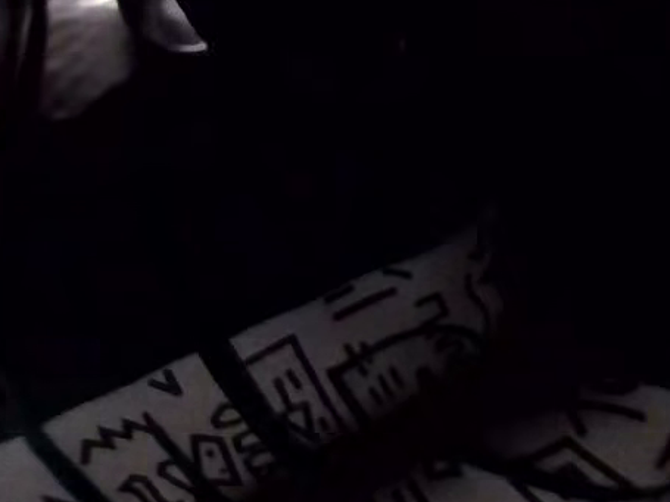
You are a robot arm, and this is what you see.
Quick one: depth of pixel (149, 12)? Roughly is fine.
8 cm
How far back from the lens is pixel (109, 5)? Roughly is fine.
9 cm
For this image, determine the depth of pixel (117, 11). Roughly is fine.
9 cm
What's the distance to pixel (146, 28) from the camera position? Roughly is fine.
9 cm
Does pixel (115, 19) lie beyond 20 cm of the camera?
No
